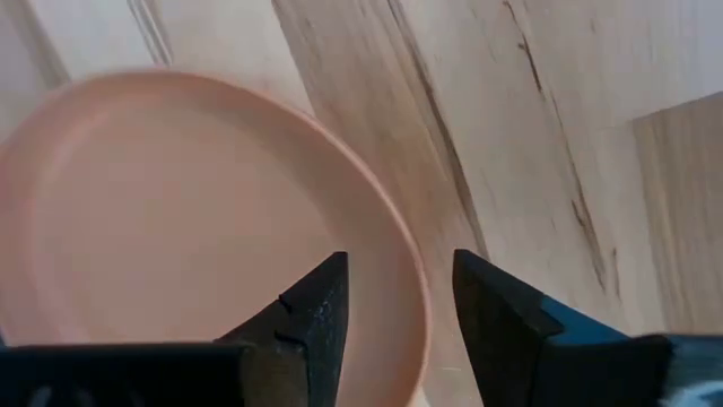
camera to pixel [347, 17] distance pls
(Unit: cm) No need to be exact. Around 12 cm.
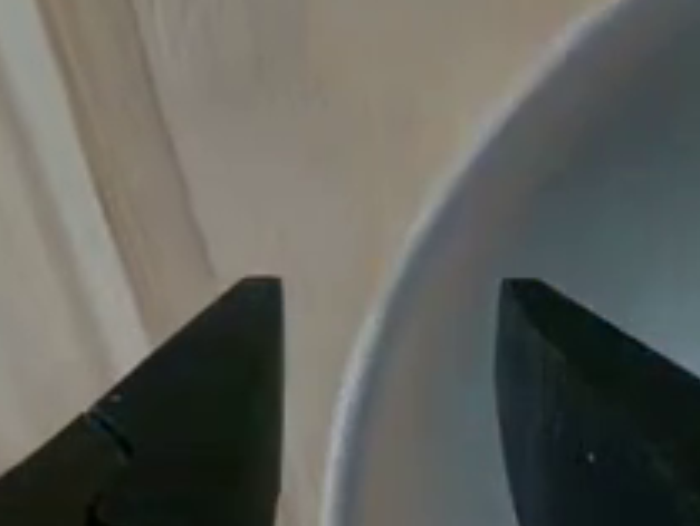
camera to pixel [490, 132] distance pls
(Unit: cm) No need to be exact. Around 13 cm.
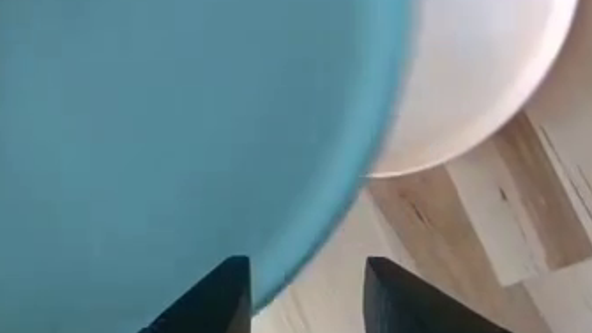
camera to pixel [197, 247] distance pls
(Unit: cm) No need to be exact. Around 14 cm.
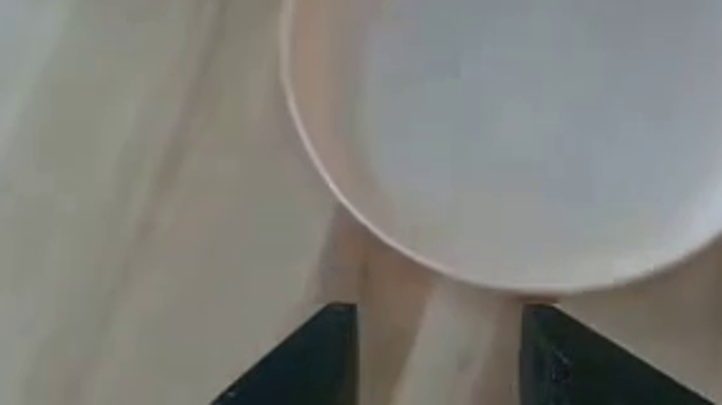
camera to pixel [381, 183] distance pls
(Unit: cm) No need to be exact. Around 31 cm.
